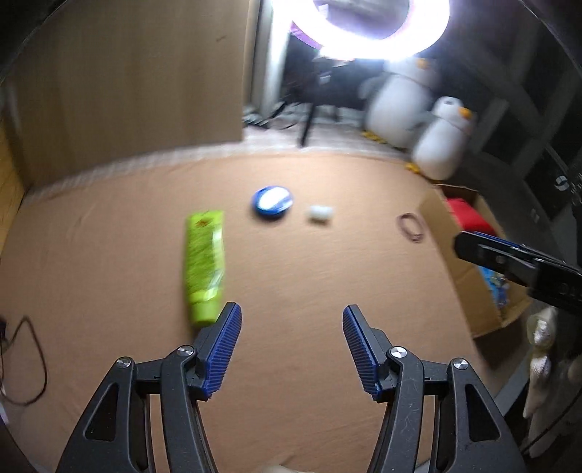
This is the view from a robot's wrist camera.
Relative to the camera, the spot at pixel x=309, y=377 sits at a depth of 0.20 metres.
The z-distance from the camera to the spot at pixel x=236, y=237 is 0.27 metres.
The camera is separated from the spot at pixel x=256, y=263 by 0.26 metres.
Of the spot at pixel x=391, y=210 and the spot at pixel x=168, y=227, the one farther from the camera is the spot at pixel x=391, y=210.
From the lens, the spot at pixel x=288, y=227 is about 0.29 metres away.
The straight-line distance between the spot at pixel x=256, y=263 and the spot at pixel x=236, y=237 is 0.04 metres.
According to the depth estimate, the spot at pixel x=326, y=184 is 0.35 metres from the camera.
